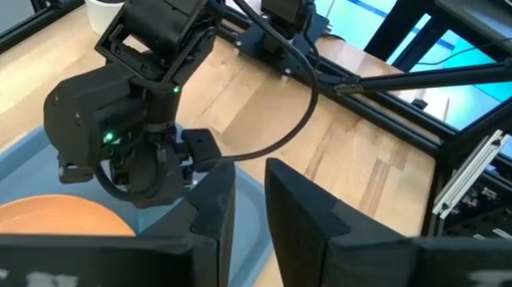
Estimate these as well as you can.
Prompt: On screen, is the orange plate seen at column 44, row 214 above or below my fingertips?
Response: Below.

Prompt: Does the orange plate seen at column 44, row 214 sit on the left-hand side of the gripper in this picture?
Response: Yes

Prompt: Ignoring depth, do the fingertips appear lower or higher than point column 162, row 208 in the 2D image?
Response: Higher.

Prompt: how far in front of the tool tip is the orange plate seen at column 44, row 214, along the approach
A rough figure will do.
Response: Approximately 23cm.

